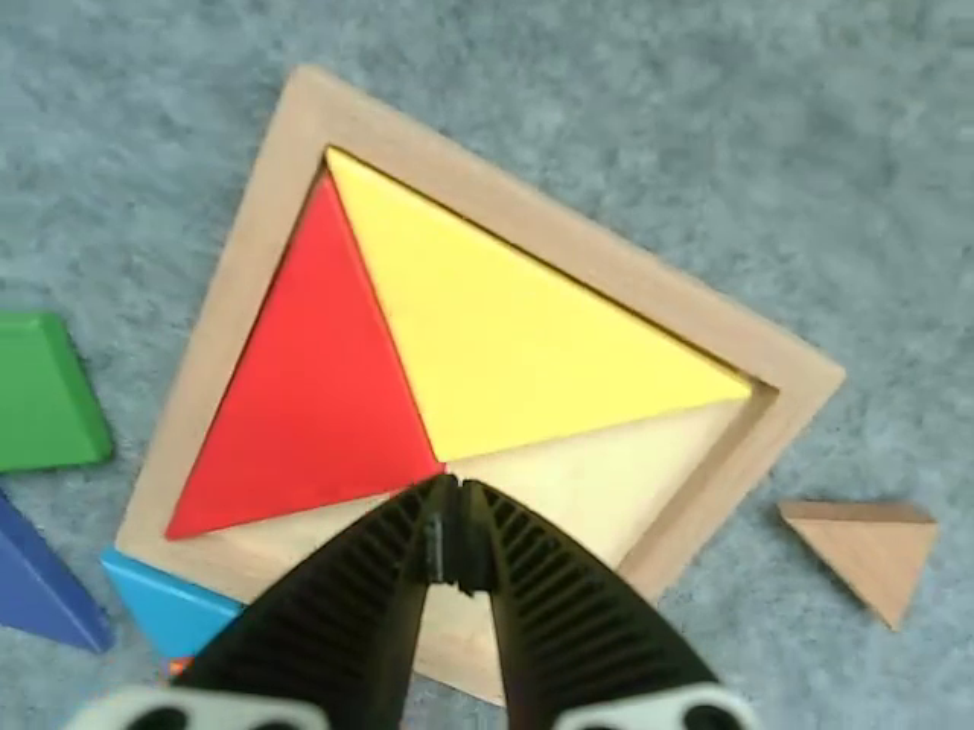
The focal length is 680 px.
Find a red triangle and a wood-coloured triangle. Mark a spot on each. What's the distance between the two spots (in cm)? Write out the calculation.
Red triangle: pixel (314, 390), depth ≈ 14.3 cm
Wood-coloured triangle: pixel (866, 551), depth ≈ 15.7 cm
Gap across the image ≈ 12.8 cm
Depth gap = 15.7 − 14.3 = 1.4 cm
Total distance = √(gap across the image² + depth gap²) = √(12.8² + 1.4²) = 12.9 cm
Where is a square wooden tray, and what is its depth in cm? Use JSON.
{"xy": [230, 311], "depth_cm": 13.5}
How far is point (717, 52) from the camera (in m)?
0.12
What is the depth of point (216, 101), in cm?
12.8
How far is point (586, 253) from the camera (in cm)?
12.9
